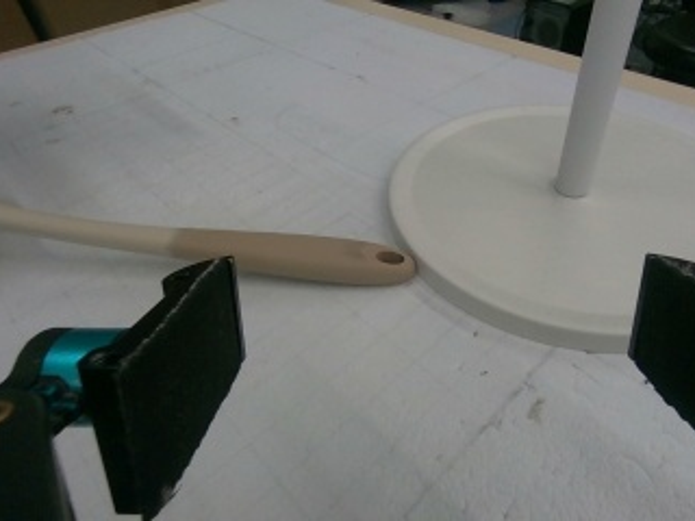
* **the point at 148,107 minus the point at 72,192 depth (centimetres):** 8.3
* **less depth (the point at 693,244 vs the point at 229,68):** point at 693,244
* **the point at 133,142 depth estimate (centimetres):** 36.1
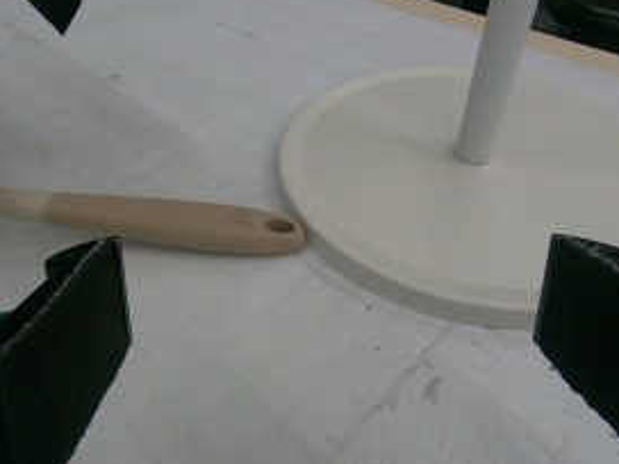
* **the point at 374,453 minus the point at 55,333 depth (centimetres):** 9.4
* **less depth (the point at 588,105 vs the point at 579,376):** point at 579,376
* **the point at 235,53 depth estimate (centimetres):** 38.2
